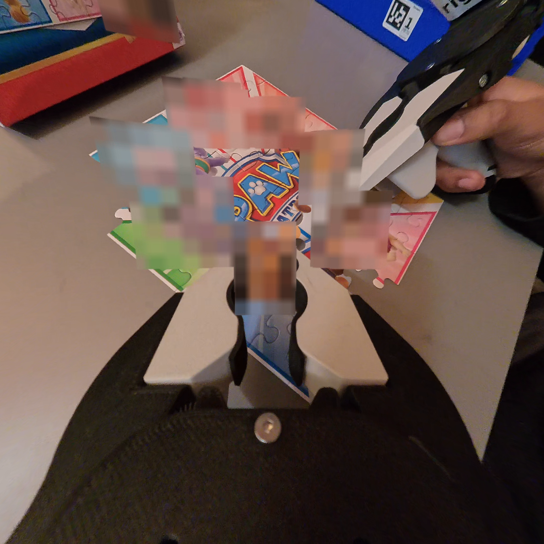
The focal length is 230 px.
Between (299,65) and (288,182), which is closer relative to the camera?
(288,182)

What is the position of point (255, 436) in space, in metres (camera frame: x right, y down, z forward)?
(-0.004, 0.035, 0.049)

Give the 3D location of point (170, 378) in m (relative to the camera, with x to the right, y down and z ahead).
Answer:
(-0.028, 0.030, 0.064)

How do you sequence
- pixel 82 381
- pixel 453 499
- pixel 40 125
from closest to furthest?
pixel 453 499, pixel 82 381, pixel 40 125

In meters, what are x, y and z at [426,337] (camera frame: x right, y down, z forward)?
(0.120, 0.051, 0.178)

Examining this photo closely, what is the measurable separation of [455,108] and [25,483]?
0.312 metres

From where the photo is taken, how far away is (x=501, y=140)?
163mm

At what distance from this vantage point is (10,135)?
0.594ft

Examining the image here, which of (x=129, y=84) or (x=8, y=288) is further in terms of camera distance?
(x=129, y=84)

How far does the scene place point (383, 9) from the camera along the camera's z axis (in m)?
0.293

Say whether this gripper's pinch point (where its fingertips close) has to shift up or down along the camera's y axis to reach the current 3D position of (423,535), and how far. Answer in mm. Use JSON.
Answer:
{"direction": "down", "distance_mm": 57}

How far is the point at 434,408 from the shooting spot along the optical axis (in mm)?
57

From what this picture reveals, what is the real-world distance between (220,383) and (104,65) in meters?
0.271

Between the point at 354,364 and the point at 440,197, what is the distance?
0.801ft

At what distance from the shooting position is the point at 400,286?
0.622ft

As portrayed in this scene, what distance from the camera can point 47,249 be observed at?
15.6 centimetres

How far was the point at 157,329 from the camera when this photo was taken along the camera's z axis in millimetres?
78

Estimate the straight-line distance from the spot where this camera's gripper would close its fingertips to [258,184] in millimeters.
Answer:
82

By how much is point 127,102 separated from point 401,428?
0.300 m

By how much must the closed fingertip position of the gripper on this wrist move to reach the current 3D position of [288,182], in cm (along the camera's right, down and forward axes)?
(1.5, -6.7, 5.6)

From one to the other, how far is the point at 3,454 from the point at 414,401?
194 millimetres

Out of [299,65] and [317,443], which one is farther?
[299,65]

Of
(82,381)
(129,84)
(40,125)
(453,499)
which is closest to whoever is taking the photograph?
(453,499)

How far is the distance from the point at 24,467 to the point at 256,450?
0.512 ft

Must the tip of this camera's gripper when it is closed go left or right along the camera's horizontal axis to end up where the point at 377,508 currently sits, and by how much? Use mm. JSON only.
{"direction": "right", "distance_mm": 18}

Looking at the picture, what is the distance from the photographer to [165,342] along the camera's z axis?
0.242ft

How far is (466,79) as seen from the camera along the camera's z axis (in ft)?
0.411
